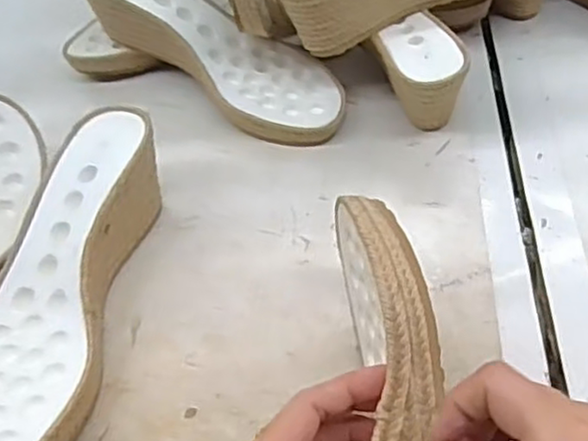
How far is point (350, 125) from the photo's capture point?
541 mm

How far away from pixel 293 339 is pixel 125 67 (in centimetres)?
31.6

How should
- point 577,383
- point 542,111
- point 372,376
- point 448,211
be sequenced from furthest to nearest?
1. point 542,111
2. point 448,211
3. point 577,383
4. point 372,376

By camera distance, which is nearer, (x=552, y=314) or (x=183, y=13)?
(x=552, y=314)

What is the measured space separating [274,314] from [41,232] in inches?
5.85

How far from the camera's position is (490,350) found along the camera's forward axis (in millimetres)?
389

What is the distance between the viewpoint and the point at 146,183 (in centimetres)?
47.8

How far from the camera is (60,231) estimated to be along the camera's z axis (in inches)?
17.43

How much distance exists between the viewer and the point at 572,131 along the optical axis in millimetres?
496

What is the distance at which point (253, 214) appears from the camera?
0.489 m

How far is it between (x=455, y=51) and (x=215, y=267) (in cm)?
22.3

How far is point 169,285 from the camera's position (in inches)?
18.03

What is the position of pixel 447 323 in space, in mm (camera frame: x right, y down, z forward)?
(92, 62, 407)

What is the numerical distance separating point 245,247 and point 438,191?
13.8 centimetres

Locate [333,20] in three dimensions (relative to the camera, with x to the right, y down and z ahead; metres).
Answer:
(0.029, -0.143, 0.484)

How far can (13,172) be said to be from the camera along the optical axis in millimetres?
506

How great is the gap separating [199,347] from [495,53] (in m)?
0.352

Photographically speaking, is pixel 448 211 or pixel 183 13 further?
pixel 183 13

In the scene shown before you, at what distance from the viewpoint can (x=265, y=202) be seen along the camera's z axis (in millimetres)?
497

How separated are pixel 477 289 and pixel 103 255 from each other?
230mm

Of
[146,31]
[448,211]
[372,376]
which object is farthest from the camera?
[146,31]

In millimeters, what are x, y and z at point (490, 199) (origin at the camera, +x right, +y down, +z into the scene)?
(137, -14, 464)

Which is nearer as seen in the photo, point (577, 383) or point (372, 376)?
point (372, 376)
